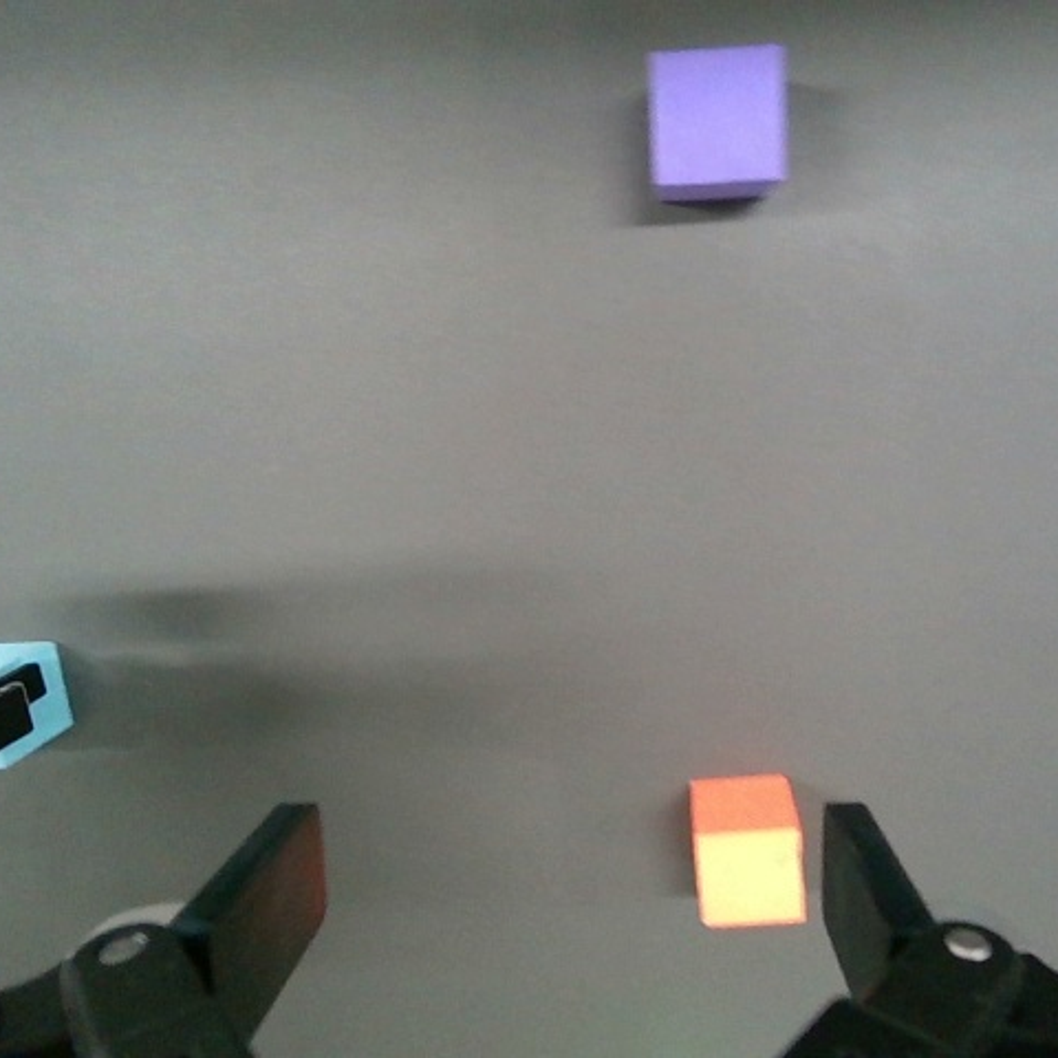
In this image, is the orange block seen at (748, 847) narrower than 4 centimetres? Reply YES or NO.
NO.
Compute the norm of the vector from the purple block seen at (719, 120) to the blue block seen at (51, 713).
52.7 centimetres.
Say the depth of the blue block seen at (51, 713).
53.4 centimetres.
Find the depth of the purple block seen at (719, 120).
40.3 centimetres.
